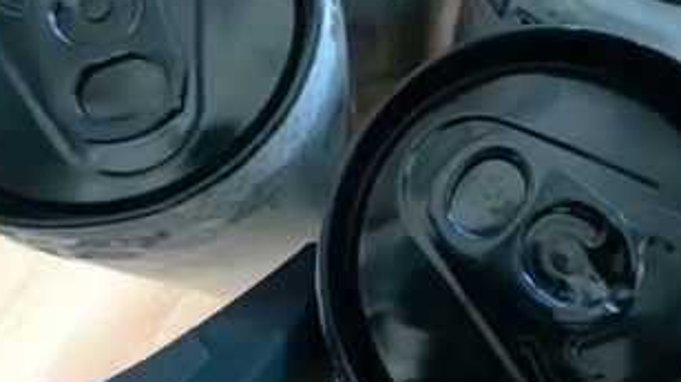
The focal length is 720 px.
Checking: how far is the point at (x=1, y=270) from my camera right now?
(A) 38.2 centimeters
(B) 58.1 centimeters
(C) 25.1 centimeters
=> C
The point at (x=93, y=96) and the point at (x=109, y=319): how much farther off is the second one?
(A) 21.9 centimeters
(B) 15.5 centimeters
(C) 31.0 centimeters
=> B
please estimate depth for the point at (x=611, y=47)
(A) 8.2 centimeters
(B) 16.7 centimeters
(C) 5.7 centimeters
(D) 11.7 centimeters
=> A
